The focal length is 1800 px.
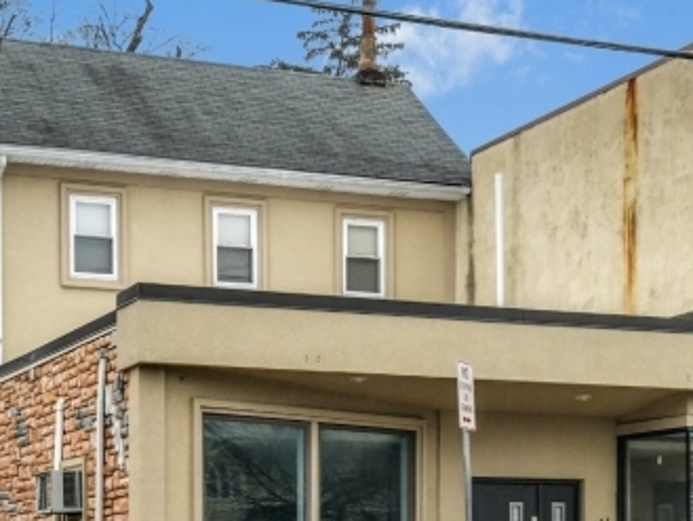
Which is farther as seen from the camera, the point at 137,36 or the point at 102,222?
the point at 137,36

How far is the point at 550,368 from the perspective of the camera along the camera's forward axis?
1981 cm

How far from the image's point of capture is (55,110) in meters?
27.6

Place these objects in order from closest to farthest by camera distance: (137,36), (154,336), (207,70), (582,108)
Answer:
(154,336) < (582,108) < (207,70) < (137,36)

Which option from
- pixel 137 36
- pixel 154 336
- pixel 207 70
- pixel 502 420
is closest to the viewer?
pixel 154 336

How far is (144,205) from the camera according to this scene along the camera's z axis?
27.2 m

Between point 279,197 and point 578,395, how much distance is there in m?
9.02

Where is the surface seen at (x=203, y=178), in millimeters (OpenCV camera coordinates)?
(-2199, -1259, 27635)

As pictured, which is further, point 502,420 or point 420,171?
point 420,171

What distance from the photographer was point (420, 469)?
2032 centimetres

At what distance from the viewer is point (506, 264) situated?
27.7 meters

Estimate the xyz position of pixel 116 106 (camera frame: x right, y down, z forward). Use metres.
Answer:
(-3.63, -2.43, 28.47)

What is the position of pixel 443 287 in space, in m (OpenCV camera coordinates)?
(1.58, 0.45, 29.43)

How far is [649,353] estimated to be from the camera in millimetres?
20343

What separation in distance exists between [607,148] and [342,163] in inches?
220

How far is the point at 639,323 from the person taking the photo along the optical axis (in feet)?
66.6

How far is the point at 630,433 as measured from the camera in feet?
71.5

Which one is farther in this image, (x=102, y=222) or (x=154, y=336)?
(x=102, y=222)

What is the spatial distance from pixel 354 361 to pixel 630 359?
3.42 m

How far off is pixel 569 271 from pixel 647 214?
225 cm

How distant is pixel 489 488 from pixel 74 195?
349 inches

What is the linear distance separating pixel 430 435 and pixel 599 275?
537cm

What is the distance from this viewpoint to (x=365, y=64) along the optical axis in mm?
33861
